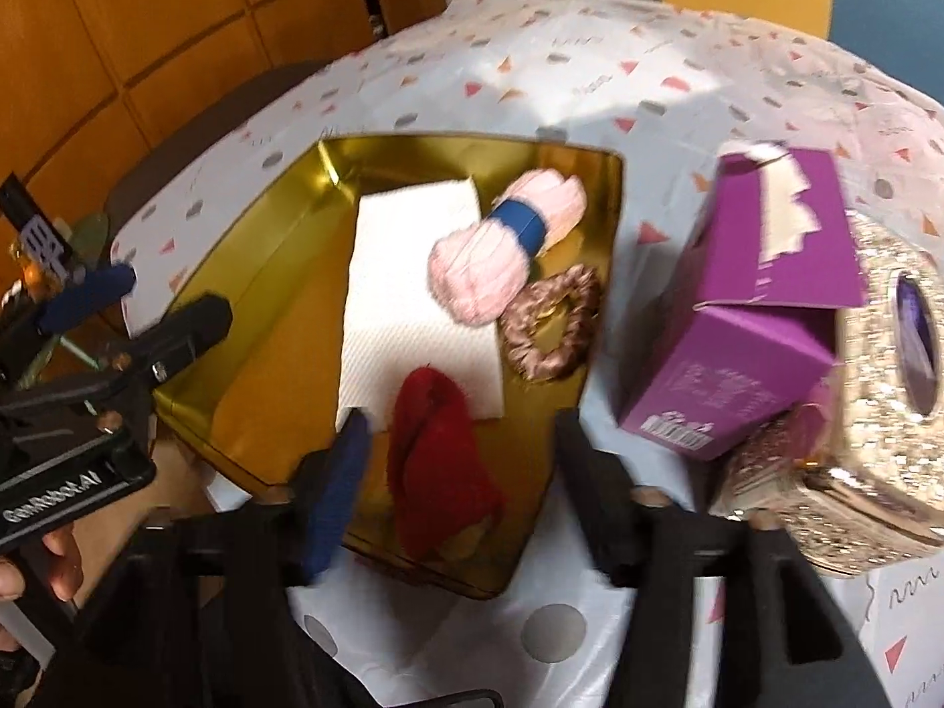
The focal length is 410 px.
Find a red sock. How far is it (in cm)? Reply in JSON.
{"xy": [437, 474], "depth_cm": 16.5}
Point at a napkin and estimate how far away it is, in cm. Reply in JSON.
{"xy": [403, 307], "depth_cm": 26.0}
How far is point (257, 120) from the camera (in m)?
0.571
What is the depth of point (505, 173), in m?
0.309
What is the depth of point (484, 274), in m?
0.220
